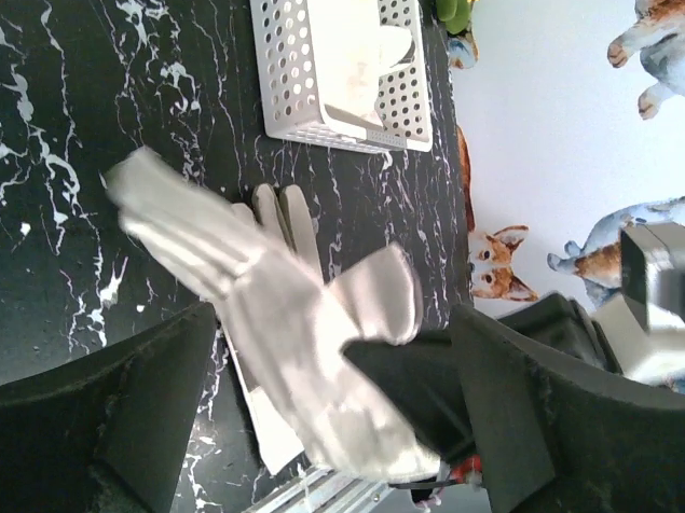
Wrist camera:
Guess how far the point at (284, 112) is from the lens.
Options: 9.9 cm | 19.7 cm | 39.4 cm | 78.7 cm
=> 39.4 cm
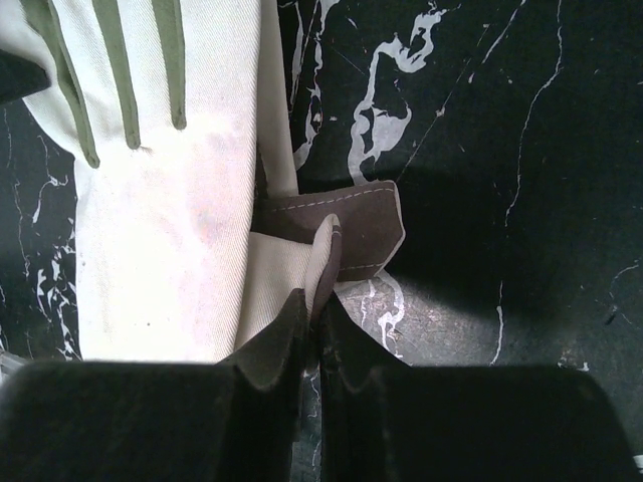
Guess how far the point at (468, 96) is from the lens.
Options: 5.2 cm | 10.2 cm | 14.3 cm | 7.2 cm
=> 14.3 cm
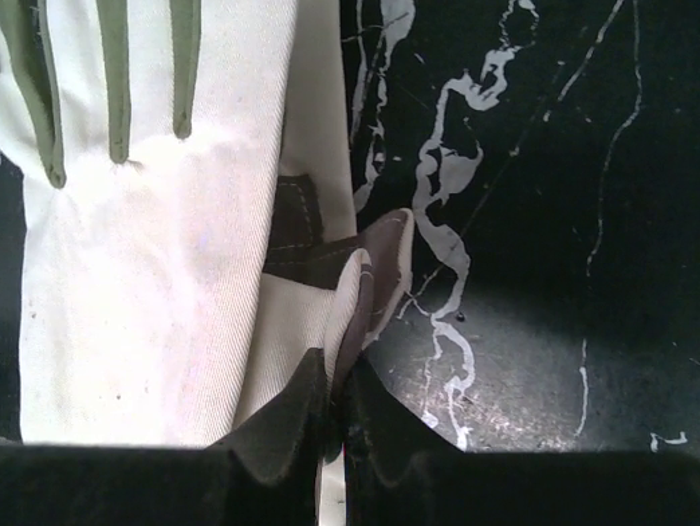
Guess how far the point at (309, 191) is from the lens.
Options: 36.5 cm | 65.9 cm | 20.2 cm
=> 20.2 cm
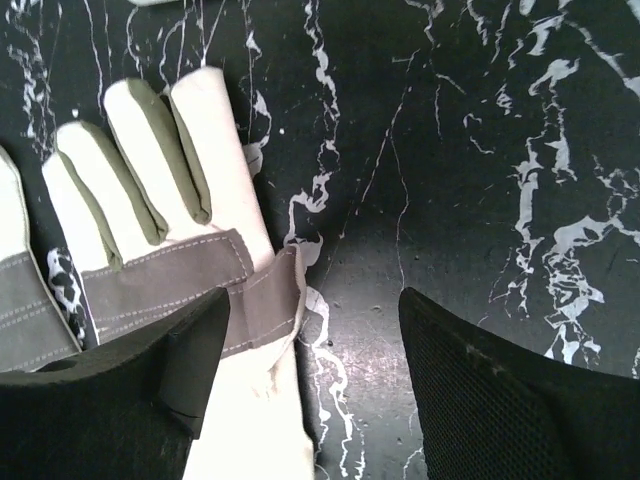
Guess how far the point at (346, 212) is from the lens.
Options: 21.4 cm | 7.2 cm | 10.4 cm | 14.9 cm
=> 21.4 cm
